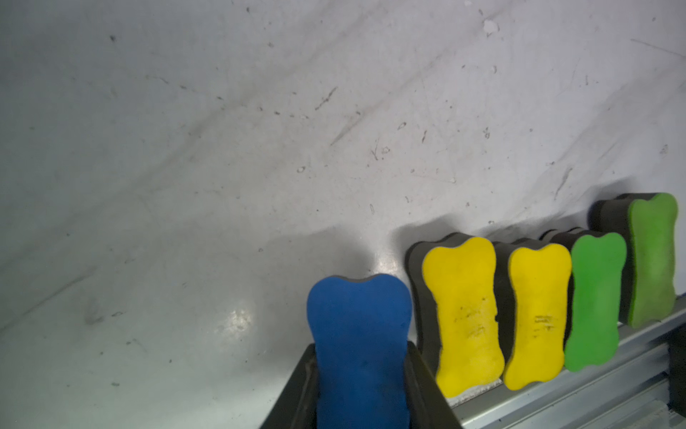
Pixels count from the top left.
Any idea how far point (624, 361) is from the blue eraser at (358, 316)? 223 millimeters
Judging from the image, how far is the worktop at (223, 166) from point (249, 252)? 35 millimeters
Compare the depth of the worktop at (223, 166) and point (624, 361). Which is farther? point (624, 361)
Is the blue eraser at (358, 316) located more distant from the camera compared to point (417, 208)? no
Which lies at a shorter distance from the camera: point (255, 392) or point (594, 373)? point (255, 392)
Need the closer of point (630, 352) and point (114, 396) to the camera. point (114, 396)
From the viewpoint of this shot, is point (249, 252) under 200 millimeters away? yes
Distance from point (630, 352) to point (114, 396)? 309 millimeters
